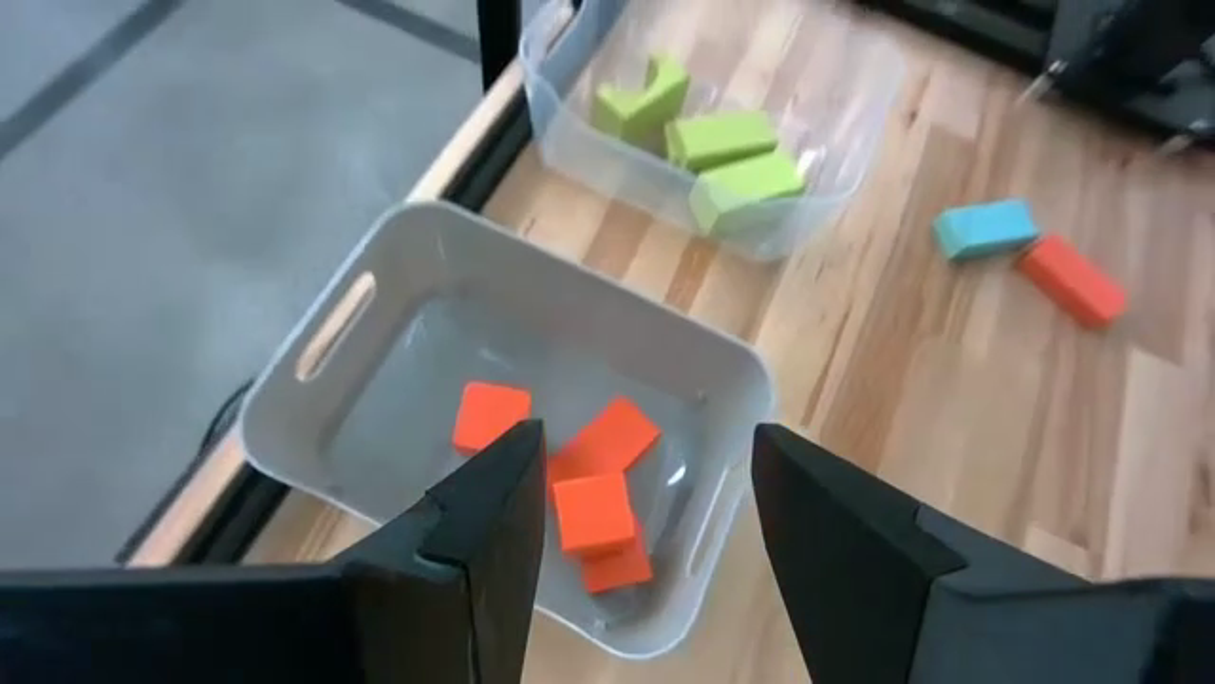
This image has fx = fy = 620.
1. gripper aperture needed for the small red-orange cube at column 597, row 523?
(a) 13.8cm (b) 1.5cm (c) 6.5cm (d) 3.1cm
d
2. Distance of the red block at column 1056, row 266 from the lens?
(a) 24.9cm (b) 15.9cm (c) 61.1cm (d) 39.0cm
d
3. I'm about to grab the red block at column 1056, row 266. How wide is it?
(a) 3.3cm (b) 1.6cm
a
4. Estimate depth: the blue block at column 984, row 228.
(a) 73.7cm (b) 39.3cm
b
